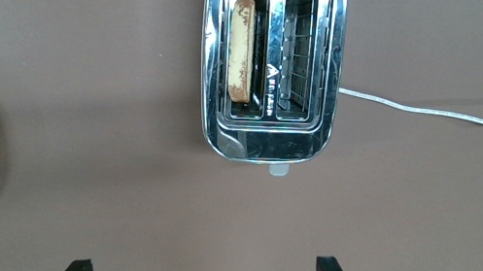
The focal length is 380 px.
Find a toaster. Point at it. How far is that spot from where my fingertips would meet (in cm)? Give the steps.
Where the fingertips would meet: pixel (206, 264), depth ≈ 16.4 cm
Toaster: pixel (306, 141), depth ≈ 42.9 cm
Ahead = object depth - fingertip depth = 42.9 - 16.4 = 26.5 cm
Right of the fingertips ≈ 9.7 cm
Down from the fingertips ≈ -4.4 cm
Distance = √(ahead² + right² + down²) = √(26.5² + 9.7² + (-4.4)²) = 28.6 cm
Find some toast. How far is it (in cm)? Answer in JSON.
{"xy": [241, 53], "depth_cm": 41.8}
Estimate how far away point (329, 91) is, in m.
0.424
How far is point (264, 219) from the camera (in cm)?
65.1
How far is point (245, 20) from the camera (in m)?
0.407
